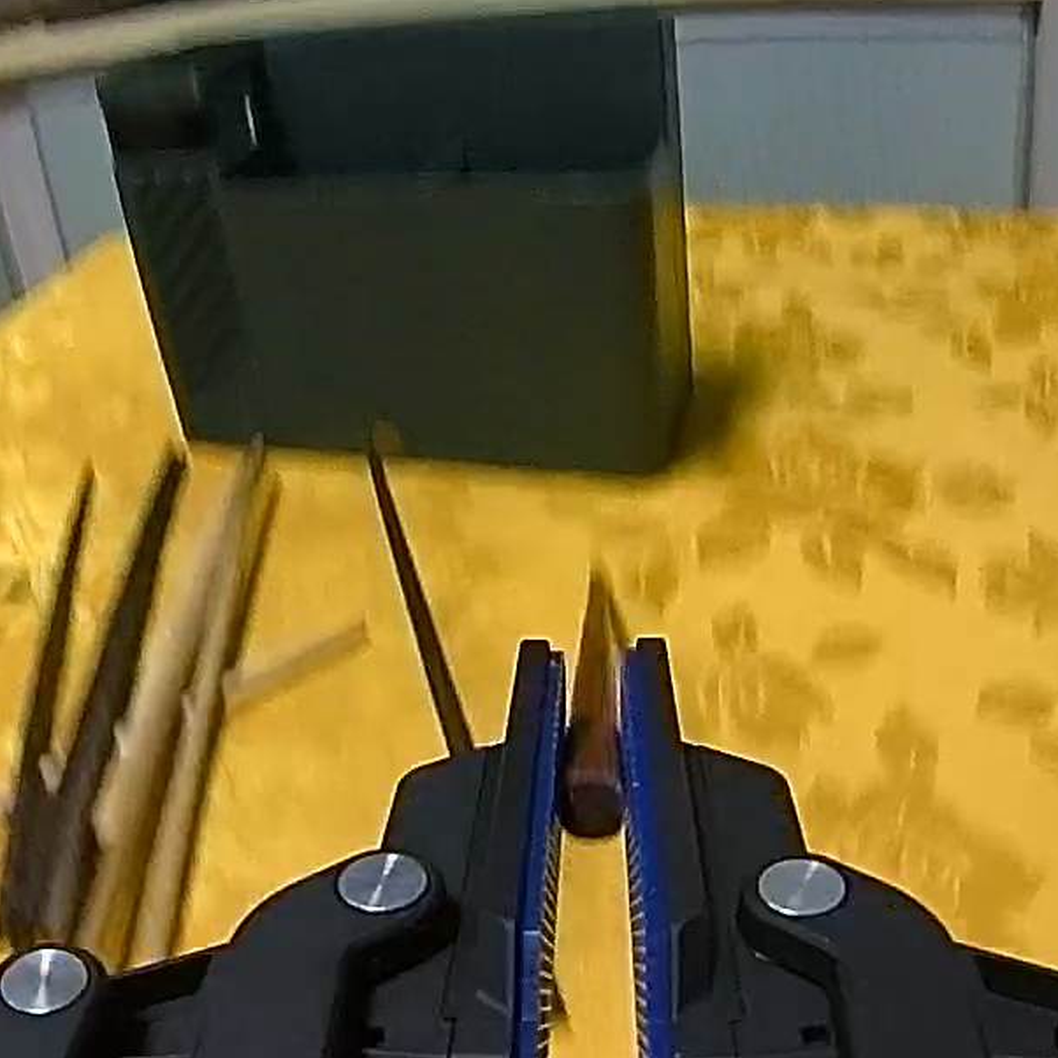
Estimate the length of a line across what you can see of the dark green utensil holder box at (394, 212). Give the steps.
True size ≈ 16.0 cm
Edge pixels: (384, 29), (409, 454)
Size in the image = √((409 − 384)² + (454 − 29)²) = 426 px
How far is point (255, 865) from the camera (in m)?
0.250
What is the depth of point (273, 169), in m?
0.396
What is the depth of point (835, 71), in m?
1.012
